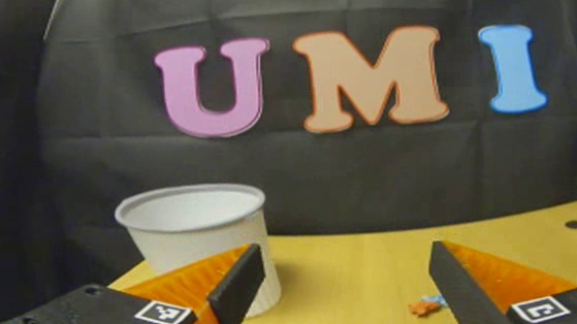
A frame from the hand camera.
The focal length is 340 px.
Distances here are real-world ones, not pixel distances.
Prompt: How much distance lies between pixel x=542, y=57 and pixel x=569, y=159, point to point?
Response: I'd say 321 mm.

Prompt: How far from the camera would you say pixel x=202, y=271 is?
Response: 130 mm.

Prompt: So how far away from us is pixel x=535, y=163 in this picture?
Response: Looks like 645 mm.

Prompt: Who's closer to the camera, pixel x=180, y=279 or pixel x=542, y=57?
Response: Pixel x=180, y=279 is nearer the lens.

